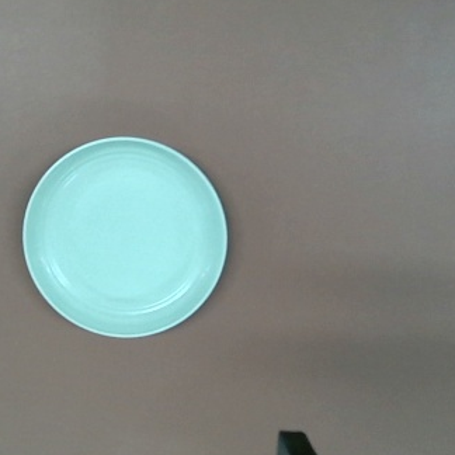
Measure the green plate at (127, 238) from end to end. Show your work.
Real size ≈ 19.8 cm
Opposite edges: (30, 199), (221, 275)
Size in the image = √((221 - 30)² + (275 - 199)²) = 206 px
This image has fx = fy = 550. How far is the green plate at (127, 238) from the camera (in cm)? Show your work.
Depth = focal length · real size / size in the image = 550 · 19.8 / 206 = 52.9 cm
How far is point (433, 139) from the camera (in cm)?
51.9
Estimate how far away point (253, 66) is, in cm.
51.2
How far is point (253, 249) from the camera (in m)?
0.548
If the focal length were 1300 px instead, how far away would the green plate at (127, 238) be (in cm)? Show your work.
Depth = focal length · real size / size in the image = 1300 · 19.8 / 206 = 125.0 cm
